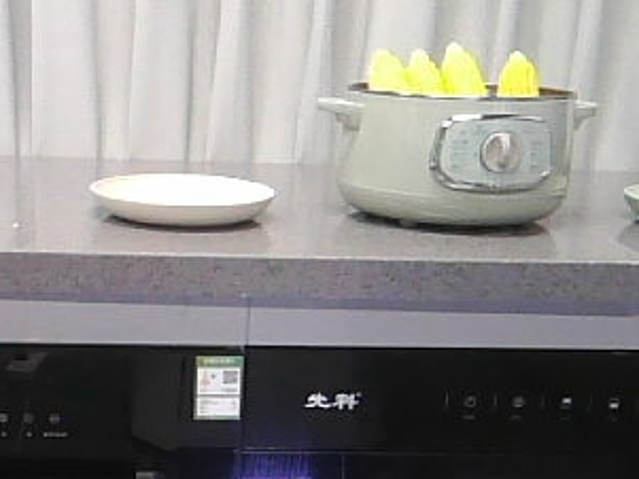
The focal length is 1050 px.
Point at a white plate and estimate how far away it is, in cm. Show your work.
Location: (134, 204)
Opposite edges: (98, 200), (270, 200)
Apparent size = 270 − 98 = 172 px
Actual size ≈ 17.2 cm
Depth = focal length × actual size ÷ apparent size = 1050 × 17.2 ÷ 172 = 105.0 cm
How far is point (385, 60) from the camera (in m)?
1.17
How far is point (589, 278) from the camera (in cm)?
96.2
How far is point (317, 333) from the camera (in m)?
0.98
